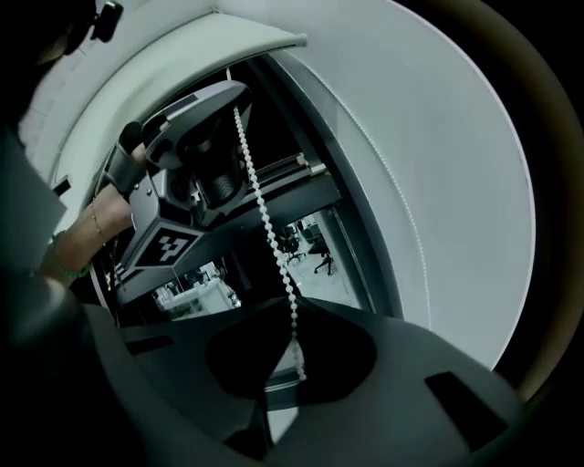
Q: Quick one: depth of the spot at (273, 198), in millimeters?
A: Somewhere near 293 millimetres.
Q: Tell me how far into the scene the spot at (303, 135) sits, measured from the camera. Give it in millimeters.
A: Depth: 278 millimetres.
Q: The spot at (348, 223) closer than the spot at (303, 155)? Return a boolean.
A: false
Q: Is the spot at (328, 195) less than 500 millimetres out from the lens? Return a boolean.
A: true
Q: which of the spot at (328, 257) and the spot at (310, 185) does the camera see from farther away
A: Probably the spot at (328, 257).
